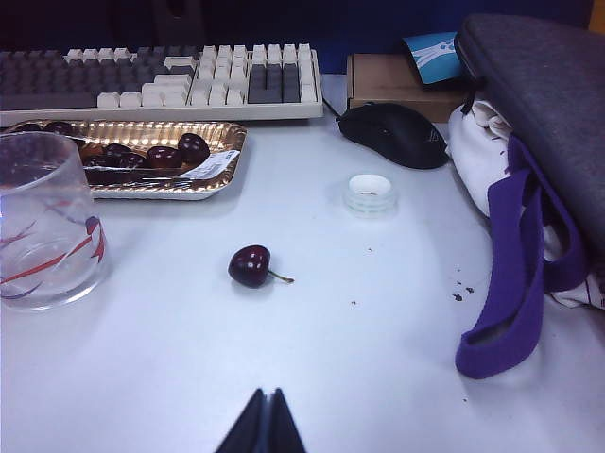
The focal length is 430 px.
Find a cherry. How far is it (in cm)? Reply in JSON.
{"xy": [250, 266], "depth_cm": 28.1}
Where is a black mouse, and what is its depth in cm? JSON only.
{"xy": [397, 134], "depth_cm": 42.3}
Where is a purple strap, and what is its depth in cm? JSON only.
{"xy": [515, 283], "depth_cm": 25.5}
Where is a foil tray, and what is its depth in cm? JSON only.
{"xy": [213, 174], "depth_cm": 37.0}
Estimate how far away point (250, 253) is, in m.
0.287
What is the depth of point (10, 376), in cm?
23.6
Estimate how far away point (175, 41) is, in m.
0.590
